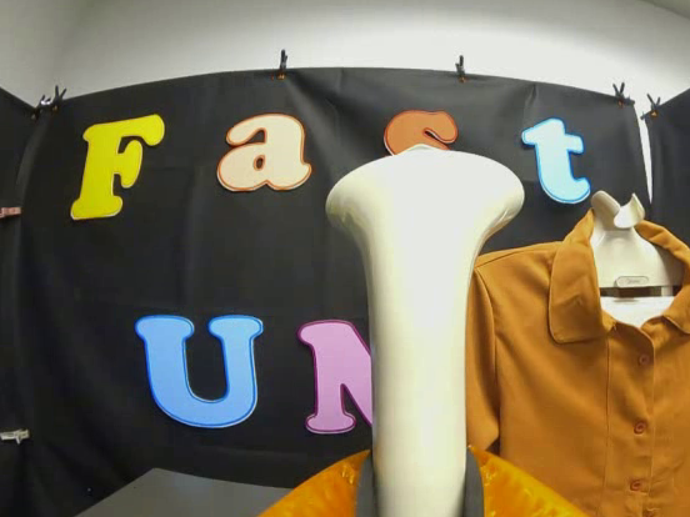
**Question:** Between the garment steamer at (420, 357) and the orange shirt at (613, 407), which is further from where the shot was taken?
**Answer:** the orange shirt

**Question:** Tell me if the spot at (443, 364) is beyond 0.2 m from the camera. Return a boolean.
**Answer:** false

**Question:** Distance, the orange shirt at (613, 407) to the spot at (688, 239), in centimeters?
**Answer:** about 92.3 cm

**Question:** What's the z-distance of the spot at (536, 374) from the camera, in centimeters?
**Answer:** about 38.1 cm

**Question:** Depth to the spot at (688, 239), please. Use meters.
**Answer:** about 0.889 m

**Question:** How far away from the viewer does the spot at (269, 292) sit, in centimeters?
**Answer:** about 96.6 cm

